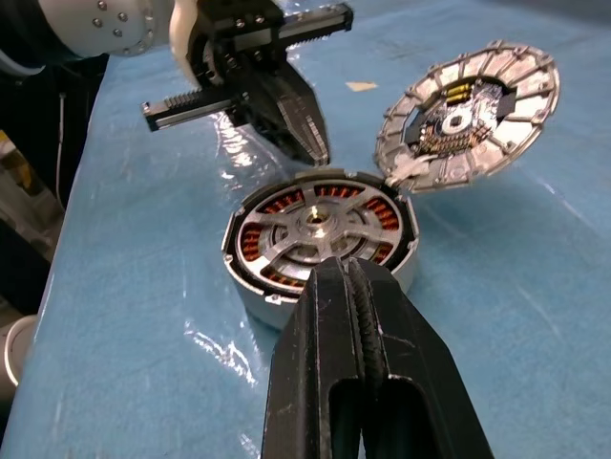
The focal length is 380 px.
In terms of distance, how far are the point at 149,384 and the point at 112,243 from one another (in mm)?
114

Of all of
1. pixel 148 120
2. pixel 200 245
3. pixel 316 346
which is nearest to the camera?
pixel 316 346

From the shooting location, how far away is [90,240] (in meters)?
0.251

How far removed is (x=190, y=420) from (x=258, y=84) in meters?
0.150

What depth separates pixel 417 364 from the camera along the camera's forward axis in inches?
2.47

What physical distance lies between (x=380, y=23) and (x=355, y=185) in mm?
411

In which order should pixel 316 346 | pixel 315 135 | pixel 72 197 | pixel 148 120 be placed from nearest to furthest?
pixel 316 346 → pixel 315 135 → pixel 148 120 → pixel 72 197

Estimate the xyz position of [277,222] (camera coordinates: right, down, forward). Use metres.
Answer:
(-0.011, -0.006, 0.190)

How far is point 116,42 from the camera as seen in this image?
9.56 inches

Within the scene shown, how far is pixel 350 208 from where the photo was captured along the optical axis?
0.193 metres

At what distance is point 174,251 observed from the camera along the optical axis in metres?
0.230

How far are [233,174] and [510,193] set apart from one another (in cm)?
18.7

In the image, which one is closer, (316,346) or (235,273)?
(316,346)

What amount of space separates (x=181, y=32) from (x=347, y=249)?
140mm

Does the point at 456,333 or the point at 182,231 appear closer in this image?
the point at 456,333

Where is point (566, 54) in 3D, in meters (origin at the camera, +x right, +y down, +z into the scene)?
(0.251, -0.168, 0.350)

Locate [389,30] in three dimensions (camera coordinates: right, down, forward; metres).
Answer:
(0.116, -0.265, 0.486)

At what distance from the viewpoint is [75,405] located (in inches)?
6.45

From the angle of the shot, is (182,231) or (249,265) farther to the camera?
(182,231)

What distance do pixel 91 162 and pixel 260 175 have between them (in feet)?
0.568

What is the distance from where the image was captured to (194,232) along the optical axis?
0.240 meters

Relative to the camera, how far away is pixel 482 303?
6.78 inches

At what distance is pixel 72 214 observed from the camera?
280mm
